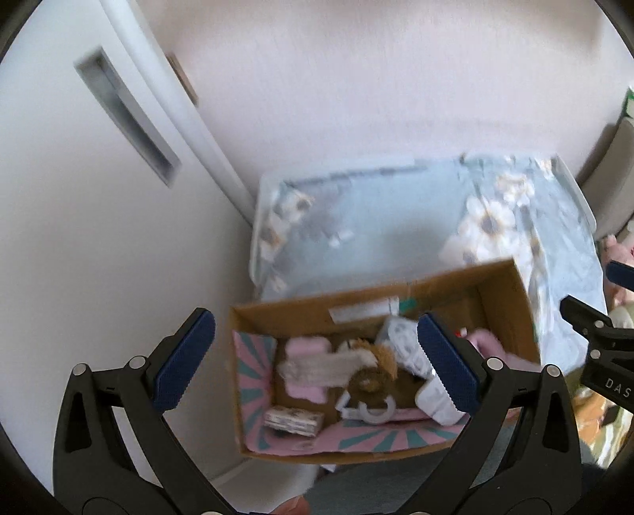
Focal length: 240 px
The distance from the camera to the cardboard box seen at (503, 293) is 22.8 cm.
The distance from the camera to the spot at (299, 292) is 36.2 cm.
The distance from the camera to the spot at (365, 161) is 39.3 cm.
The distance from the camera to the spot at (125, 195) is 19.5 cm.
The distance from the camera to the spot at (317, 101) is 29.0 cm.
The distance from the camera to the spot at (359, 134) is 34.5 cm.
